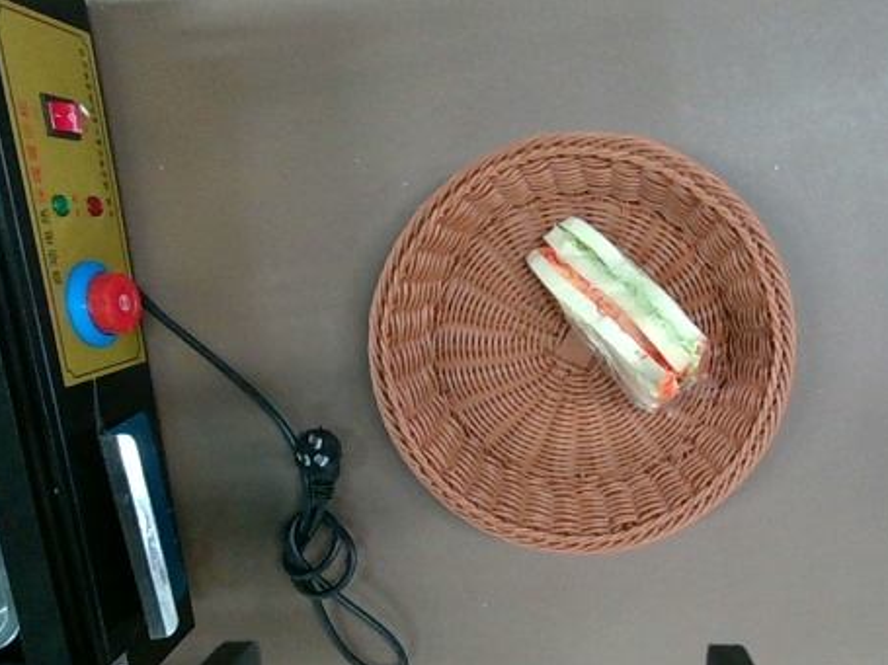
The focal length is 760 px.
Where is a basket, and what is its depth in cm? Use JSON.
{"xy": [481, 461], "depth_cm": 57.8}
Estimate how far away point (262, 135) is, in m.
0.55
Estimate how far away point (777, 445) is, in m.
0.59
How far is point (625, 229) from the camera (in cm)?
53.7
